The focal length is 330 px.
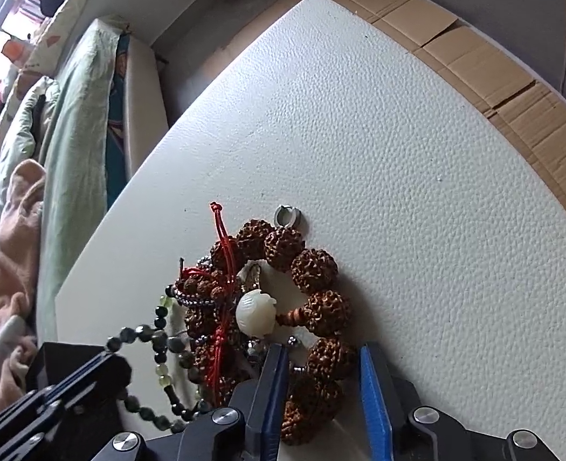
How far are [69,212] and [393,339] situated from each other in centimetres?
53.3

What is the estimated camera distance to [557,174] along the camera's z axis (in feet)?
1.346

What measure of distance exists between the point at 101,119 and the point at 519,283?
853 millimetres

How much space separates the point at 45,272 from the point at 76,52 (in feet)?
3.356

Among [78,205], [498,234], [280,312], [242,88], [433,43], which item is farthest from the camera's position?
[433,43]

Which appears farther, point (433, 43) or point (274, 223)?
point (433, 43)

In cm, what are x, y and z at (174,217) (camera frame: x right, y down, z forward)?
(-7.2, -0.9, 21.4)

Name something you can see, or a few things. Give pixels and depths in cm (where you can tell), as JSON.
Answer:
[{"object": "brown seed-bead bracelet", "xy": [322, 312]}, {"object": "white bead", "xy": [255, 312], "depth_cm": 12.2}, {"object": "small silver ring", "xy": [288, 216]}]

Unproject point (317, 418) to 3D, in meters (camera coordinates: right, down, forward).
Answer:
(0.012, 0.069, 0.109)

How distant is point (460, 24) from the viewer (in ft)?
1.915

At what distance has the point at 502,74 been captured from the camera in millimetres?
504

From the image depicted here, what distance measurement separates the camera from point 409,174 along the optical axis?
0.402 feet

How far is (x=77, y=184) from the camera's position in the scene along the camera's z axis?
1.692 feet

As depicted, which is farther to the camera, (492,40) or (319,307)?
(492,40)

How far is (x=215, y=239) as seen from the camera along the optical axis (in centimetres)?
18.2

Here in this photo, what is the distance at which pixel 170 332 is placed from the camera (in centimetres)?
18.4

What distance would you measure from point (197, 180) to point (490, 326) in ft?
0.596

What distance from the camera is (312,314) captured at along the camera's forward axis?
0.116m
